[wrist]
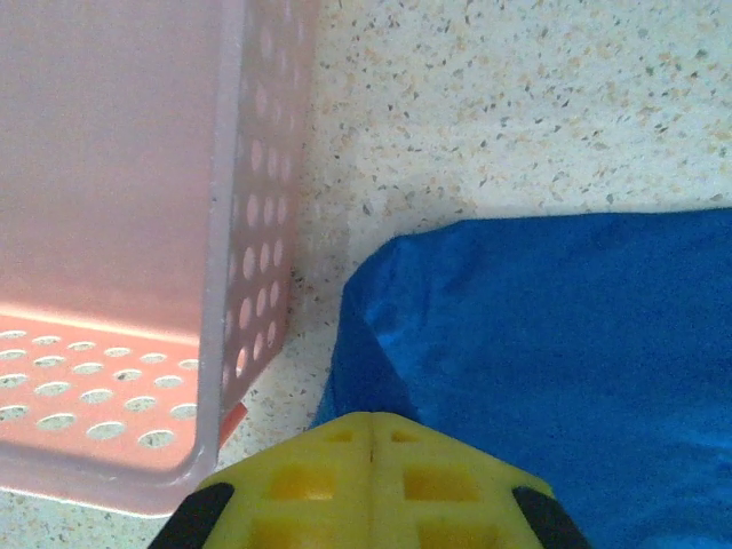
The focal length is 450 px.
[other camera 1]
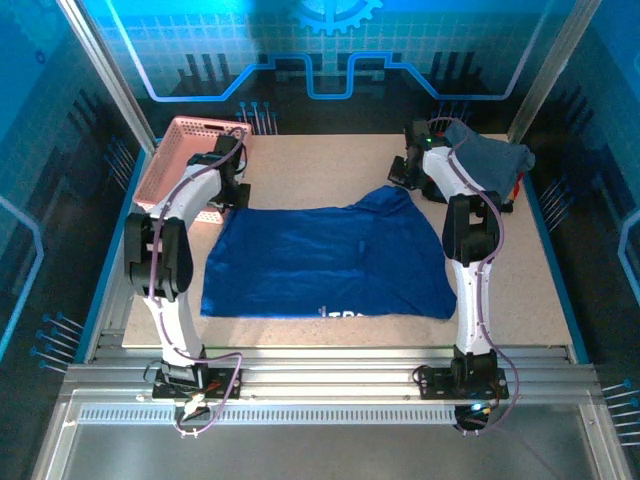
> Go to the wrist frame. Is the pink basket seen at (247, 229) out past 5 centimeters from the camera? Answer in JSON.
{"result": true}
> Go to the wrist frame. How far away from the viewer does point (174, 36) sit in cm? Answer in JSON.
{"result_cm": 16.9}
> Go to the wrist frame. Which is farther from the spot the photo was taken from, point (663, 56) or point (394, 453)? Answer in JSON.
{"result": "point (663, 56)"}
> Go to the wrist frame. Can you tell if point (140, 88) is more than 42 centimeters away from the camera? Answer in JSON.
{"result": false}
